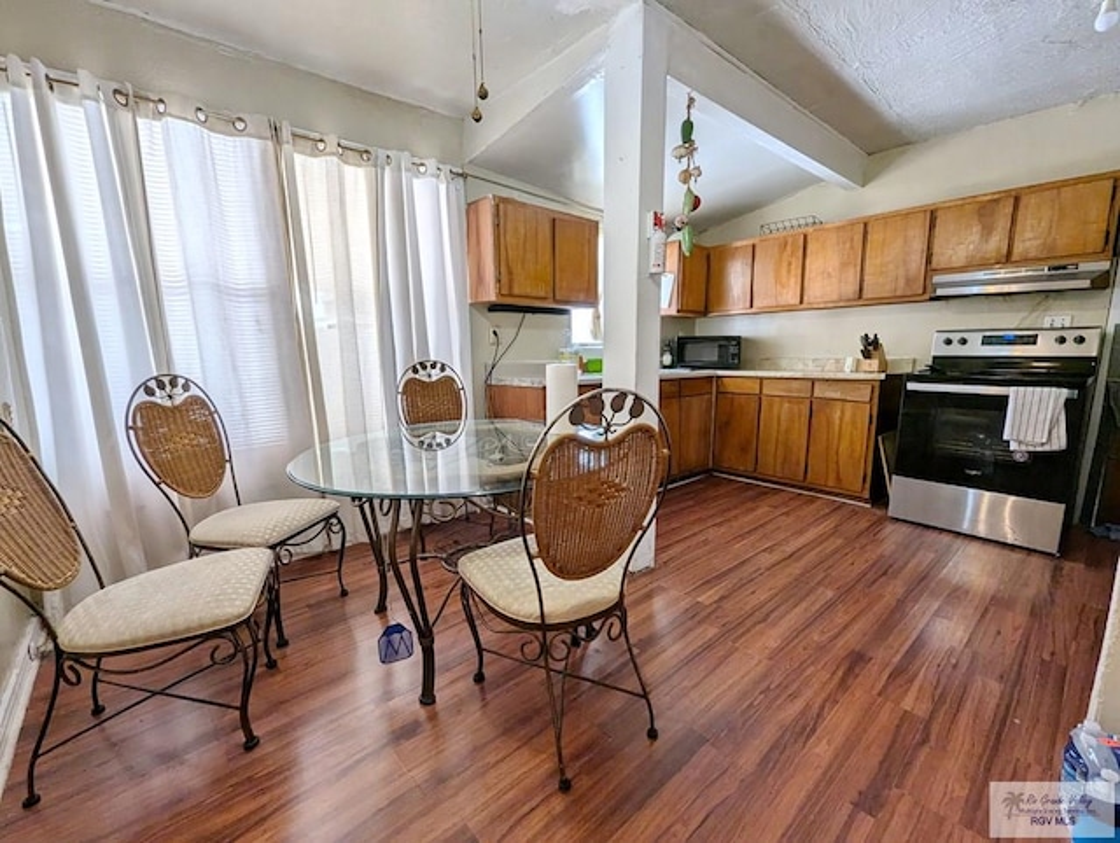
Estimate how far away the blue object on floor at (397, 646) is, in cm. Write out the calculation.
Edge pixels: (395, 622), (395, 663)
Physical size ~ 14.9 cm
Size in the image = 663 - 622 = 41 px
Focal length ~ 470 px
Distance = focal length * physical size / size in the image = 470 * 14.9 / 41 = 170.8 cm
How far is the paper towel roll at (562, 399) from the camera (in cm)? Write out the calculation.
Edge pixels: (563, 362), (562, 429)
Physical size ~ 24.6 cm
Size in the image = sqrt((563 - 562)**2 + (429 - 362)**2) = 67 px
Distance = focal length * physical size / size in the image = 470 * 24.6 / 67 = 172.6 cm
